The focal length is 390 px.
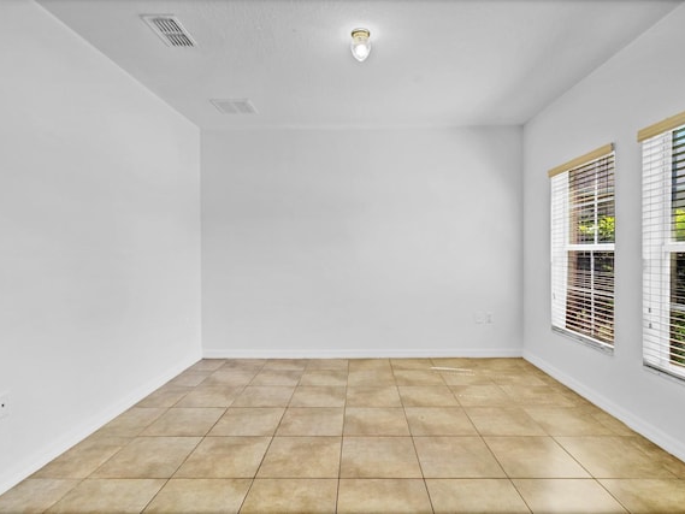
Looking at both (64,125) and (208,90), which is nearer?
(64,125)

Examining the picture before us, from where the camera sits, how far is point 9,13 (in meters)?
2.11

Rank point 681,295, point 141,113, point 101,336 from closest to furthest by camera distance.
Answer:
point 681,295
point 101,336
point 141,113

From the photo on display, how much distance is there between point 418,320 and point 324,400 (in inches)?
64.6

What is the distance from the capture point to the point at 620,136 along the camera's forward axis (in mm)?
2721

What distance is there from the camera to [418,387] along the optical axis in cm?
349

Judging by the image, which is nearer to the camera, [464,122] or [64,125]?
[64,125]

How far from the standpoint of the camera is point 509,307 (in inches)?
172

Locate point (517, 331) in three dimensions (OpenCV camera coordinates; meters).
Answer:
(1.98, 0.84, 4.38)

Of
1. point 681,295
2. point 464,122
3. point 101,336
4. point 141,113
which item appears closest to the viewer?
point 681,295

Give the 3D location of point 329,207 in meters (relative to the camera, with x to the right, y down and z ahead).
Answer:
(-0.15, -0.56, 4.47)

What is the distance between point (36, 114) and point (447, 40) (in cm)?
256

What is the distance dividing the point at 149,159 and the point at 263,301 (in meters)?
1.89

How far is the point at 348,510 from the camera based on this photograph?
1832mm

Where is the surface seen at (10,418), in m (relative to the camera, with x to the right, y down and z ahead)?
(-1.74, 0.85, 2.09)

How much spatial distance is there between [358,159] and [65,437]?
11.6 ft

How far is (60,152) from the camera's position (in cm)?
245

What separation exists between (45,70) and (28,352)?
1637mm

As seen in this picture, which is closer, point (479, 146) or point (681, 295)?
point (681, 295)

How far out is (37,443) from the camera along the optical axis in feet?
7.40

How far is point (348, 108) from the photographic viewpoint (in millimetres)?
3853

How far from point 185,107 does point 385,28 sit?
2.29 m

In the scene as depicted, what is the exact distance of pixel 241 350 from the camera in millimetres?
4521
